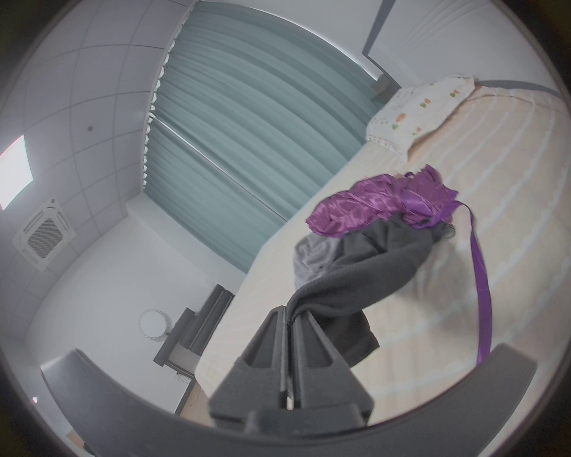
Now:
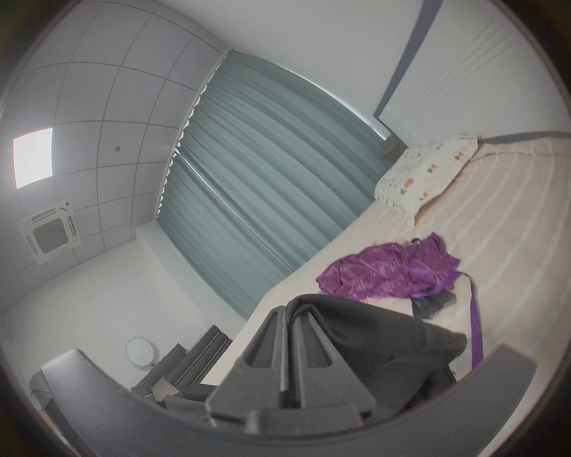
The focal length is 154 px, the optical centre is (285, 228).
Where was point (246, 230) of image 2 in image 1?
[236, 184]
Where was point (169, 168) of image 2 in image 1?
[147, 134]
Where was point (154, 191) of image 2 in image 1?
[136, 162]
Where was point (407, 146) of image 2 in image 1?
[400, 86]
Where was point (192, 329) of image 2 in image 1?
[198, 291]
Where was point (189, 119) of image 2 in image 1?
[160, 79]
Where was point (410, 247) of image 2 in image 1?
[403, 179]
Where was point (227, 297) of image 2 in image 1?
[227, 255]
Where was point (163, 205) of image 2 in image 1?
[148, 175]
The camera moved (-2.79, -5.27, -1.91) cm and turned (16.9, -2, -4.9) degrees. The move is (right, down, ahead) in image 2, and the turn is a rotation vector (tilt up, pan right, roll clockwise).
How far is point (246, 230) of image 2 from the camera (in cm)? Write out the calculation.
Same point in image 1: (236, 184)
Lens distortion: small
Corrected for the turn = (236, 184) rotated by (-16.9, 2, 4.9) degrees = (246, 227)
Disparity in y = 227 - 230 = -3 px, too small to triangulate
Depth by eye: about 193.4 cm
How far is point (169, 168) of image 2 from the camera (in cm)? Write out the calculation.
Same point in image 1: (147, 134)
Lens distortion: too large to triangulate
Depth by eye: about 210.5 cm
